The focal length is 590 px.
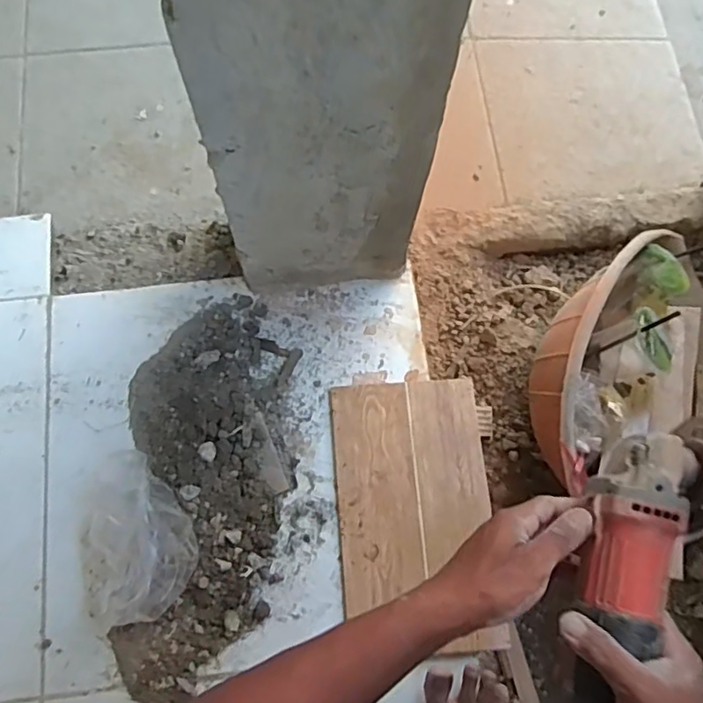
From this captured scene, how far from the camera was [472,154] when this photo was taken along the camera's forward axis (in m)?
1.061

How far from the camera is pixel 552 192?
103.1cm

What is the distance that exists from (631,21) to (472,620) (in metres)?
1.241

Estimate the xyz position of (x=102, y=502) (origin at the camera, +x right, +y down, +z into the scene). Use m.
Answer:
(-0.285, 0.173, 0.651)

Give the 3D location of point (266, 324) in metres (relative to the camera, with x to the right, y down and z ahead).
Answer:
(-0.115, -0.036, 0.789)

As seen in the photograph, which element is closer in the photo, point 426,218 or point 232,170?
point 232,170

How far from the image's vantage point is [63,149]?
3.200ft

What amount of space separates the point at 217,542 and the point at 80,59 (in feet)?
2.936

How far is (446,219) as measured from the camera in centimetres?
99.7

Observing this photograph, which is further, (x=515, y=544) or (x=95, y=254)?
(x=95, y=254)

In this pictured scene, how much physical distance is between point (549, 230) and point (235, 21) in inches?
27.90

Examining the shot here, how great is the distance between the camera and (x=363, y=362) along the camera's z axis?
0.780 meters

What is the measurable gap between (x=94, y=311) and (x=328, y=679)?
59.7 cm

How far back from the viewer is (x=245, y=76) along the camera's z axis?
0.463 meters

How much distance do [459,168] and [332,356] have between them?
0.472m

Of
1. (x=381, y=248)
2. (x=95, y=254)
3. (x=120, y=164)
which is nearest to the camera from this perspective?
(x=381, y=248)

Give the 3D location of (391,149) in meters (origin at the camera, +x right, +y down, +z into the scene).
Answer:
(0.038, -0.192, 0.572)

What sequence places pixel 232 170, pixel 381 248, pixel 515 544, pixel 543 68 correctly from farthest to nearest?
pixel 543 68 → pixel 381 248 → pixel 232 170 → pixel 515 544

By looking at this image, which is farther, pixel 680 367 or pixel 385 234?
pixel 680 367

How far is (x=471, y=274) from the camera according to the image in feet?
3.239

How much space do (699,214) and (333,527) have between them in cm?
79.8

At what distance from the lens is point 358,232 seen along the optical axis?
2.320 feet

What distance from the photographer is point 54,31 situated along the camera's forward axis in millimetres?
1083
